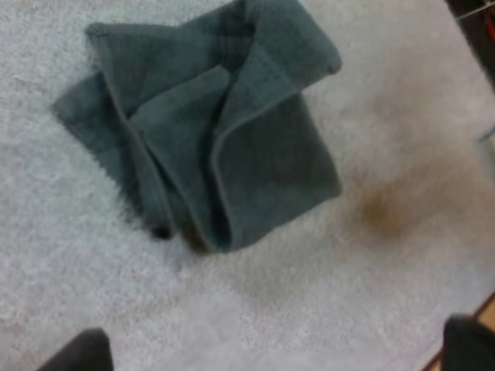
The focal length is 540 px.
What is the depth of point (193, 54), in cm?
31.0
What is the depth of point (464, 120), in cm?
47.2
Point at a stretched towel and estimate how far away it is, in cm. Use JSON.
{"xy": [192, 114], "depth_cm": 30.0}
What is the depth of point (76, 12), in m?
0.281
